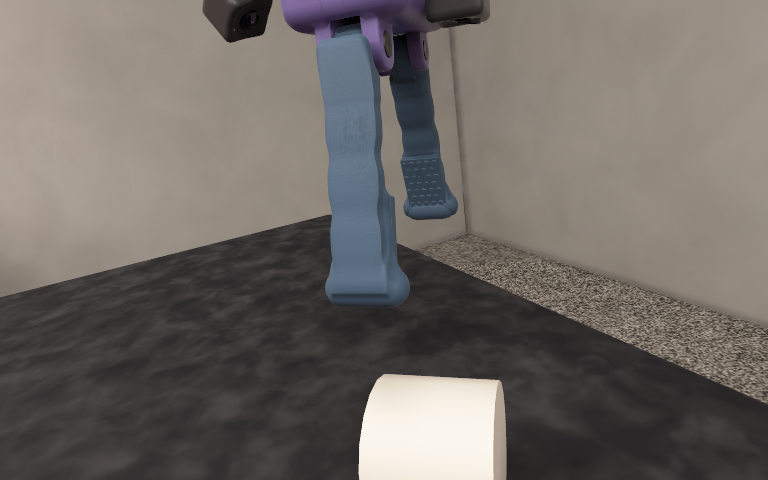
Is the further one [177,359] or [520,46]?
[520,46]

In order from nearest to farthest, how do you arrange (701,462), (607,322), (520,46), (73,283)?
1. (701,462)
2. (73,283)
3. (607,322)
4. (520,46)

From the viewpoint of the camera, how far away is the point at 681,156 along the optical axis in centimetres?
185.8

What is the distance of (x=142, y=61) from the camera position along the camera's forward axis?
2186 mm

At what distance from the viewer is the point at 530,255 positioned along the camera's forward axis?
2729 mm

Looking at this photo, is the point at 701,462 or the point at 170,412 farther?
the point at 170,412

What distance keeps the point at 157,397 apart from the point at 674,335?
1873mm

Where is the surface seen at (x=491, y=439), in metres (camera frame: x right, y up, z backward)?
(0.050, -0.094, -0.225)

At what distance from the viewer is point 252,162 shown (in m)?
2.505

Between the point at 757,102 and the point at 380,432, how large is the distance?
1.915 meters

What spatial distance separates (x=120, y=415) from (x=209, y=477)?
13.4 cm

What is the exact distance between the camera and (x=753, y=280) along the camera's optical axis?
1743 millimetres

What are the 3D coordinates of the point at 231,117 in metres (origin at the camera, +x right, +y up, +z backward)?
(-0.767, 0.616, -2.412)

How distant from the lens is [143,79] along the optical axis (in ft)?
7.226

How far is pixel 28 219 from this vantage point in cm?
211.1

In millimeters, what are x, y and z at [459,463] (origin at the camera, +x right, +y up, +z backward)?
(35, -105, -225)

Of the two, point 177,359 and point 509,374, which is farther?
point 177,359

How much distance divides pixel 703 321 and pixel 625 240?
478mm

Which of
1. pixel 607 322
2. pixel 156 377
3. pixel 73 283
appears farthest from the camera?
pixel 607 322

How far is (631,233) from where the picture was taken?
2.143m

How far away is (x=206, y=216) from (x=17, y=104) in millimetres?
890

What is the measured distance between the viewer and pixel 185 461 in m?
0.339

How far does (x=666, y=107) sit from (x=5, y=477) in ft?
7.068
